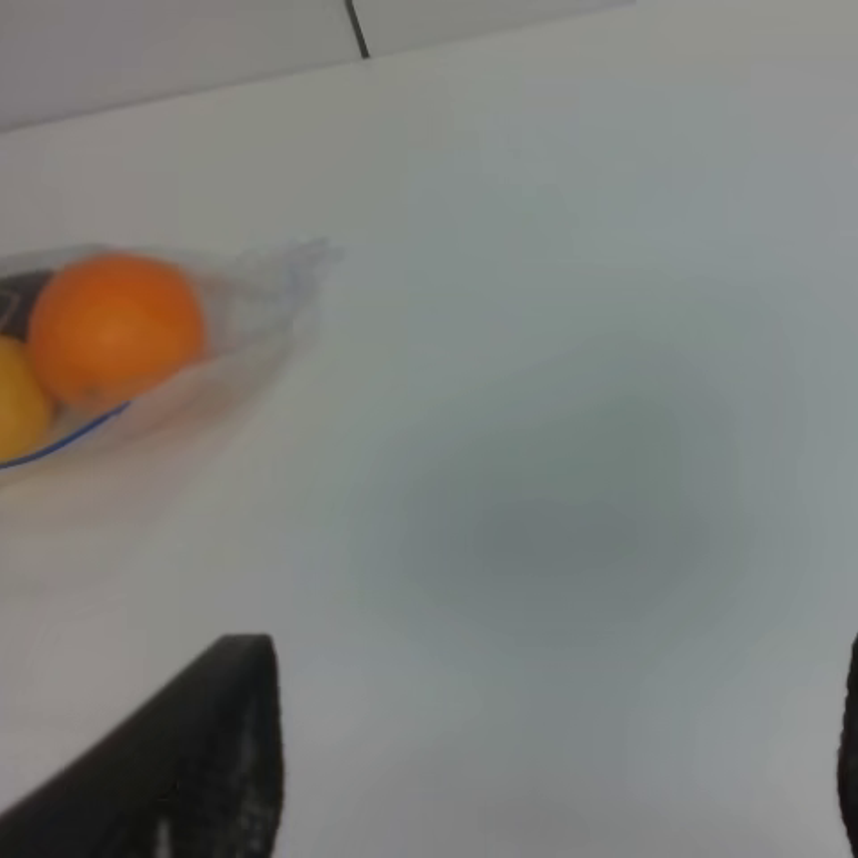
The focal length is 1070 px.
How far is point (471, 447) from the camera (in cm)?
47.0
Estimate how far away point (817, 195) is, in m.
0.533
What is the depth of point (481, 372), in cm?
49.9
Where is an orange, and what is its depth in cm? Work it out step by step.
Position in the image: (118, 320)
Edges: (32, 361), (191, 292)
Size in pixels = √((191 − 32)² + (361 − 292)²) = 173 px
Actual size ≈ 7.6 cm
Depth = focal length × actual size / size in pixels = 1070 × 7.6 / 173 = 47.0 cm
